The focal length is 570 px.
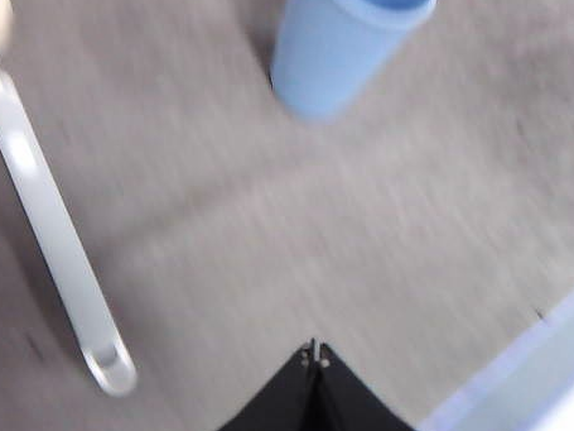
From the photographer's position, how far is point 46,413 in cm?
27.2

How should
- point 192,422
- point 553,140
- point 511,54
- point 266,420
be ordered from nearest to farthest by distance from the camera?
point 266,420 → point 192,422 → point 553,140 → point 511,54

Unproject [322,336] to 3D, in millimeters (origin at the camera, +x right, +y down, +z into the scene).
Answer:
(21, 71, 333)

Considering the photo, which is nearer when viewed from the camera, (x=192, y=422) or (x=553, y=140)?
(x=192, y=422)

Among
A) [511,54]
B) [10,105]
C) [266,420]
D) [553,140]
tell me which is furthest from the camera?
[511,54]

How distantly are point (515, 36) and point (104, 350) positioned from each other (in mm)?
451

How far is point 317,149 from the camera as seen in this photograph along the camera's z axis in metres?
0.397

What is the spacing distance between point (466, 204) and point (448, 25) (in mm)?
180

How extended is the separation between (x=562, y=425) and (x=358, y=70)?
261 millimetres

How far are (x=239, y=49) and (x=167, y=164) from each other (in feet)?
0.372

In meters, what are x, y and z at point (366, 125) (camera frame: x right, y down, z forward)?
(0.058, -0.066, 0.422)

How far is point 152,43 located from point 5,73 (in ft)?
0.305

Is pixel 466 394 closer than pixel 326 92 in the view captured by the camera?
Yes

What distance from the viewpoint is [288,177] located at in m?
0.378

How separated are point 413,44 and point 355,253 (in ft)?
0.684

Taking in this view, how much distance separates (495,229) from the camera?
1.361 ft

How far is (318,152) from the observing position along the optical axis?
1.300 feet

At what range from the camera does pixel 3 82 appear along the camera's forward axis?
1.055 ft

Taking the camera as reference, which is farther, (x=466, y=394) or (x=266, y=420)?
(x=466, y=394)

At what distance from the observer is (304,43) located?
353 mm

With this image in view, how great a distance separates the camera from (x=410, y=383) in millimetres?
337

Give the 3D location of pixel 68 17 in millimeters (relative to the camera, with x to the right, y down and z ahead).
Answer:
(-139, -126, 383)

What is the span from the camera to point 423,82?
0.462 meters
